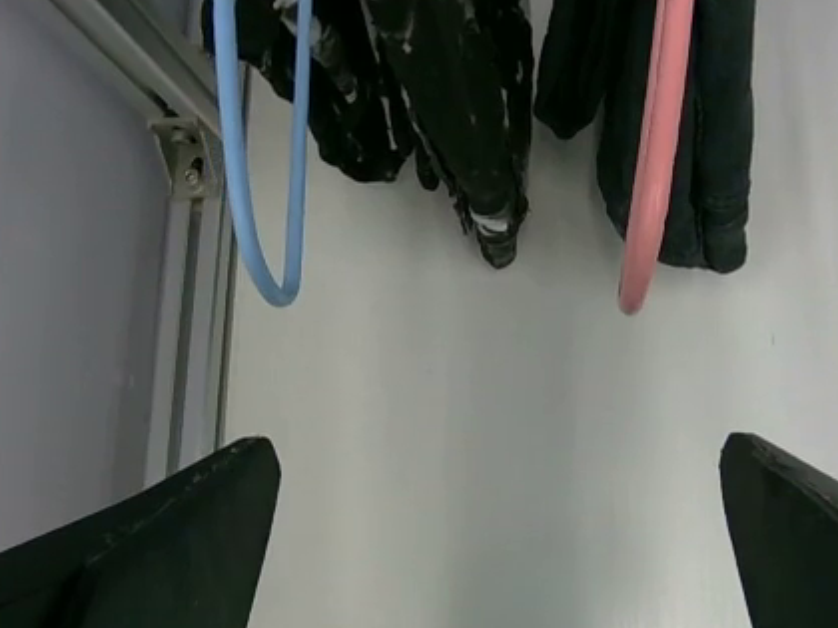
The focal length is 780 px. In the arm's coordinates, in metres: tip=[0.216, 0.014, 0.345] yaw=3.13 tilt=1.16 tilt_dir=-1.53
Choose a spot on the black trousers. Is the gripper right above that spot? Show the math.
Black trousers: at (421, 2)
Where the gripper would land: (561, 541)
Gap right in the picture ≈ -0.039 m
Gap up in the picture ≈ 0.185 m
Picture right, in the arm's axes = (cos(yaw), sin(yaw)) = (cos(3.13), sin(3.13)) = (-1.000, 0.012)
Picture up, in the arm's axes = (-sin(yaw), cos(yaw)) = (-0.012, -1.000)
Move = gap right · picture right + gap up · picture up = -0.039 · (-1.000, 0.012) + 0.185 · (-0.012, -1.000) = (0.037, -0.185) m
Goal = tip + move = (0.216, 0.014) + (0.037, -0.185) = (0.253, -0.171) m
Distance to move = √(0.037² + (-0.185)²) = 0.189 m
Lined up (within 0.02 m)? 0.189 ≥ 0.02, so no
